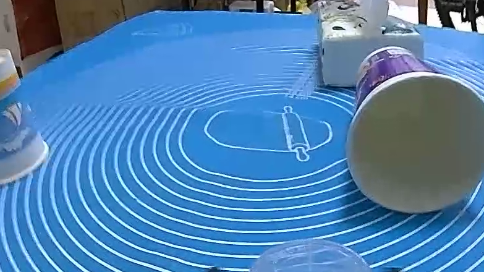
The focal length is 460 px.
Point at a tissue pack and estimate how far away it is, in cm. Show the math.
Pixel: (352, 29)
Edge pixels: (317, 28), (406, 21)
Apparent size = √((406 − 317)² + (28 − 21)²) = 89 px
Actual size ≈ 8.1 cm
Distance = focal length × actual size / apparent size = 460 × 8.1 / 89 = 41.9 cm
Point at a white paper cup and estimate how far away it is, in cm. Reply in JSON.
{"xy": [421, 141], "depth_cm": 23.7}
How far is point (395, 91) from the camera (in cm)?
22.6
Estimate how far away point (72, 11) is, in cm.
89.8
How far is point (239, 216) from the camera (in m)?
0.258
